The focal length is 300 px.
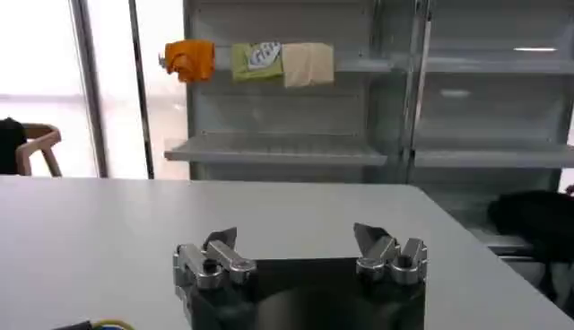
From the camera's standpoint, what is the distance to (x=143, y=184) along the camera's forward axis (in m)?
0.652

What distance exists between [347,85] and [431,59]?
45.6 cm

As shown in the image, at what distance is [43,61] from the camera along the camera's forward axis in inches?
69.90

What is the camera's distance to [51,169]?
1.559 meters

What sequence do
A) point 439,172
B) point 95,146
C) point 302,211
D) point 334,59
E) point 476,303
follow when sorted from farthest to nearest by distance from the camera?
point 95,146
point 439,172
point 334,59
point 302,211
point 476,303

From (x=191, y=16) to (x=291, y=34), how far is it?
50.4 cm

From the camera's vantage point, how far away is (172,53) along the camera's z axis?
1.116 meters

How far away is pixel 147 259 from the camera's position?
0.378 meters

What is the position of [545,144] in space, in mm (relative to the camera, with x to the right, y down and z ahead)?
(1277, -129, 1470)

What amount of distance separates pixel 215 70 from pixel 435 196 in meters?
1.283

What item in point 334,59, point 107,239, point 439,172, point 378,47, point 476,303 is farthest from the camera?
point 439,172

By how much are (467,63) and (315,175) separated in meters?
0.831

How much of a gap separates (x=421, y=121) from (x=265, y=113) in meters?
0.803

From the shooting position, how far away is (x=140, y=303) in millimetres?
301

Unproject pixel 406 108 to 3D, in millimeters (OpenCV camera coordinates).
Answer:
(408, -216, 1041)

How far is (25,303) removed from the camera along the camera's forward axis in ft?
0.986

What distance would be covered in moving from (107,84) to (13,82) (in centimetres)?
60.1

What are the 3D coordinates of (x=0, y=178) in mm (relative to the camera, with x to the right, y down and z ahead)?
(-667, 17, 677)

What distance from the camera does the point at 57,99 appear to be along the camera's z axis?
1.832 metres

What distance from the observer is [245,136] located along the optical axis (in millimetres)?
1496

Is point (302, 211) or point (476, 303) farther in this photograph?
point (302, 211)

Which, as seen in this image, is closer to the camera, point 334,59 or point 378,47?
point 334,59
